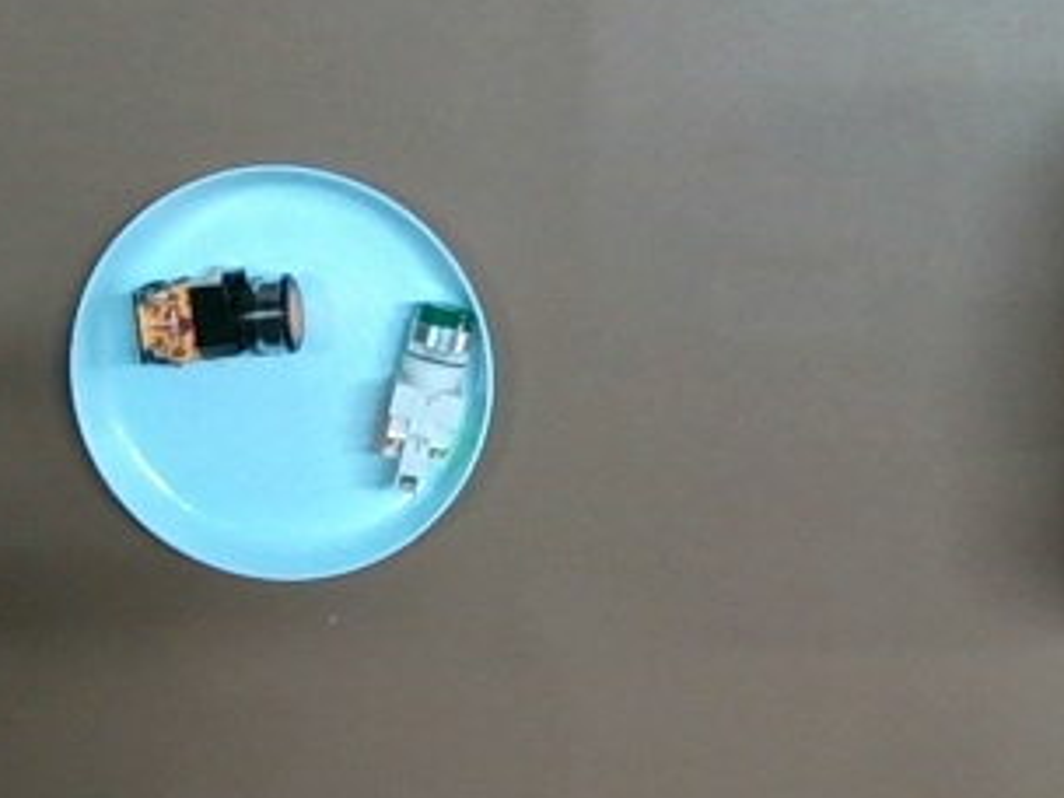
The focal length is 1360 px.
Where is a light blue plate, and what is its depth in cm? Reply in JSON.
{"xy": [243, 460], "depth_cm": 61.9}
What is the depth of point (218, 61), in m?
0.573
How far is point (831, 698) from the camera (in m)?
0.655
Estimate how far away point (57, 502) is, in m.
0.627
